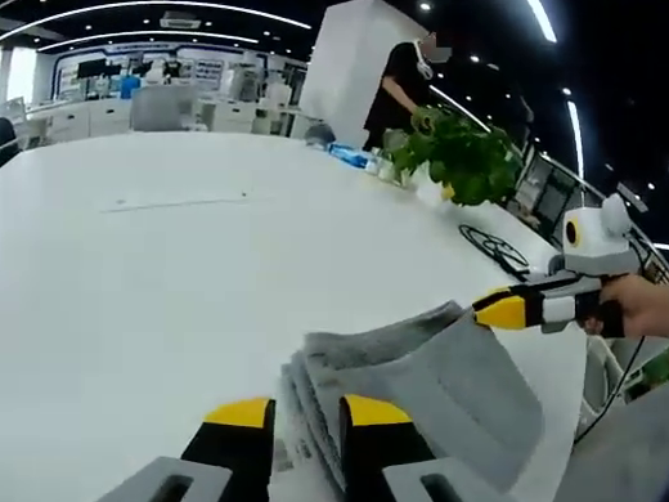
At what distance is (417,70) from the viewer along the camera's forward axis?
1367mm

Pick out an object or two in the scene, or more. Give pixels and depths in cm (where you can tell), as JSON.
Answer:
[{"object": "thin strip", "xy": [174, 204], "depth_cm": 34.6}, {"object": "person", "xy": [404, 77], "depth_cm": 138.4}, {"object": "white table", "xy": [109, 296], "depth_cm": 18.0}, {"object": "leafy plant", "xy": [457, 155], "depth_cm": 60.4}, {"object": "grey towel", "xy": [431, 379], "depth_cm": 17.4}, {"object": "black cable", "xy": [495, 247]}]

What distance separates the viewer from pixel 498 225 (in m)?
0.931

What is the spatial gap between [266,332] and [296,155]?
679 millimetres

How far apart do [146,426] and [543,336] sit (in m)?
0.540

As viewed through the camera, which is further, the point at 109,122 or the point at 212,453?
the point at 109,122

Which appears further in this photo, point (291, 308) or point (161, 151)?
point (161, 151)

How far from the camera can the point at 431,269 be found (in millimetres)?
406

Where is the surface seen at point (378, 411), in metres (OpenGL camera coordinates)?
(0.018, -0.061, -0.091)

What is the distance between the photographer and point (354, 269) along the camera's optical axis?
336mm

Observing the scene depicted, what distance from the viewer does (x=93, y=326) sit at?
0.487ft

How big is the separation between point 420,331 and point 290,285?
136mm

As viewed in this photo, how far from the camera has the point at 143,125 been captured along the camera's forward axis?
5.180 ft

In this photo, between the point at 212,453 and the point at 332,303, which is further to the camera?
the point at 332,303

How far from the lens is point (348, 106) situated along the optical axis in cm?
291.1

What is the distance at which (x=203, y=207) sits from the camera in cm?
35.9

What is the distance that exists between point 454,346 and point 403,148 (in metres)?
0.592

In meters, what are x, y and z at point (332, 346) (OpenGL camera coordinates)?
(-0.001, -0.061, -0.167)
